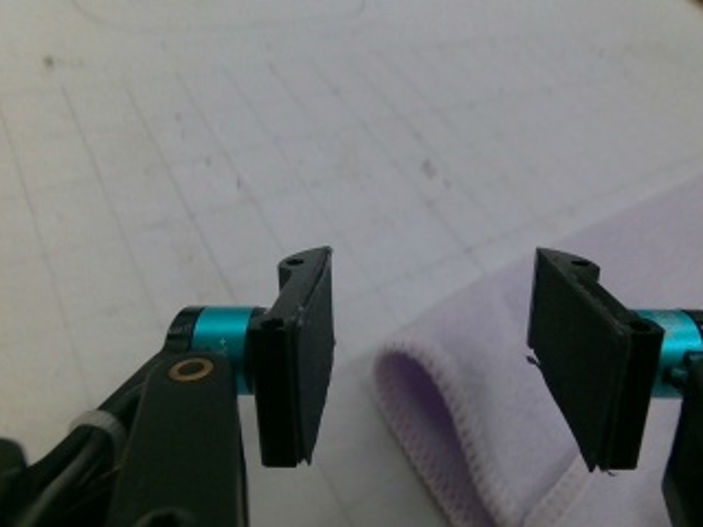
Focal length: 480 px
Along the viewing direction, how far away is point <148, 82> (centimeters)?
18.7 cm
Along the viewing direction, how far away is point <394, 440> (centimeters)?
11.1 cm
Along the viewing direction, how far away is point <462, 146> (centimeters)?
20.3 cm
Along the viewing direction, how far away is point <299, 350> (centimeters)?
7.3 cm
Along the viewing direction, how far away is point <264, 64> (centimeters)?
21.0 cm
Along the viewing direction, how far away is point <587, 356> (centimeters)?
7.7 cm
Tell me the distance from the camera to point <416, 293>. [centimeters]
15.1 cm
what is distance between point <416, 293> and point <148, 82>
[centimeters]
13.1 cm
